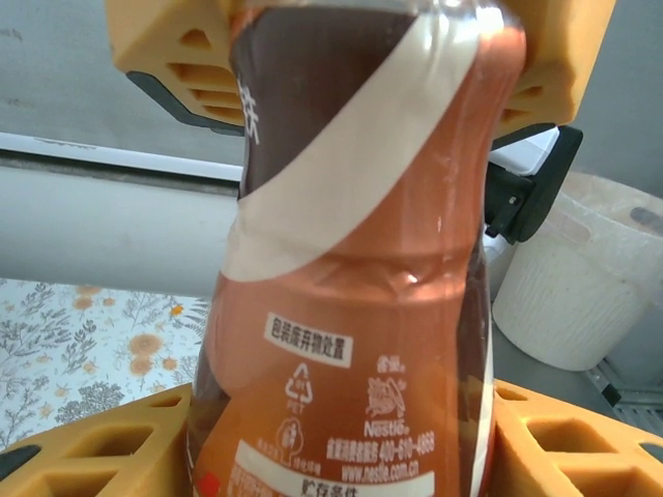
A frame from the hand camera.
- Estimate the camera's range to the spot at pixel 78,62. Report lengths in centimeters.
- 61.7 cm
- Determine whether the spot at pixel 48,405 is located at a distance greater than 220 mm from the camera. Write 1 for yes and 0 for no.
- 1
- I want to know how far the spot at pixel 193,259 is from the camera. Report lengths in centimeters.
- 84.1 cm
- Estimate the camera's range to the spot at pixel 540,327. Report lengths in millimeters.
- 729 mm
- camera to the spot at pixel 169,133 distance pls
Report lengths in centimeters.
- 68.7 cm
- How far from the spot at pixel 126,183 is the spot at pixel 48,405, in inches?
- 15.6 in
